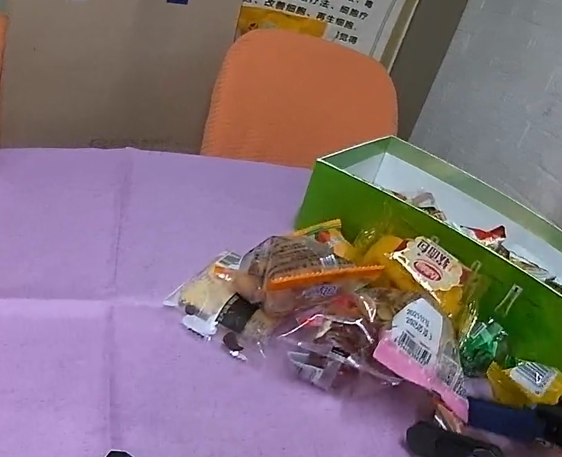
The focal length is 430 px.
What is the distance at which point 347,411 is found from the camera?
21.4 centimetres

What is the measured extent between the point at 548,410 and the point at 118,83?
2.540 feet

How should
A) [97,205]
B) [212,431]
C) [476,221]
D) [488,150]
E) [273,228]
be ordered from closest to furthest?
[212,431] → [97,205] → [273,228] → [476,221] → [488,150]

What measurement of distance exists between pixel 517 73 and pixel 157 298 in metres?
0.94

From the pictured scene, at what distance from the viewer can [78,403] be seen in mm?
174

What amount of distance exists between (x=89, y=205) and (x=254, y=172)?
7.49 inches

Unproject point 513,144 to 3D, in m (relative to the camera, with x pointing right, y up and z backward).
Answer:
(0.503, 0.214, -0.840)

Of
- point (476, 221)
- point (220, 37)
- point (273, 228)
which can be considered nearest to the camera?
point (273, 228)

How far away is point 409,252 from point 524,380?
113 millimetres

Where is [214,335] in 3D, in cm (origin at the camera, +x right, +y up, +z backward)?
(-3.8, -5.9, -23.3)

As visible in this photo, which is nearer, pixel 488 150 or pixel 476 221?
pixel 476 221

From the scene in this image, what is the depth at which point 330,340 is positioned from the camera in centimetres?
21.3

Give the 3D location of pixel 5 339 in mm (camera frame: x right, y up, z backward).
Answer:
(-152, -50, -193)

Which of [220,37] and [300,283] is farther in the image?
[220,37]

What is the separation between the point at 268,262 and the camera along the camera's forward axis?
0.737 ft

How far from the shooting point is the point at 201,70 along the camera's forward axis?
0.76 m

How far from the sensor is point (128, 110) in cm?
74.1

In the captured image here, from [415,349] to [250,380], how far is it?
0.09 meters

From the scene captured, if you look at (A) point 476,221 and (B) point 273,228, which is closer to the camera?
(B) point 273,228

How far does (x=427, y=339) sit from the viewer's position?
0.680ft

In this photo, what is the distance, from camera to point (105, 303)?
23.7 centimetres

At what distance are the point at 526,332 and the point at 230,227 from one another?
25.3cm

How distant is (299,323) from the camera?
218mm
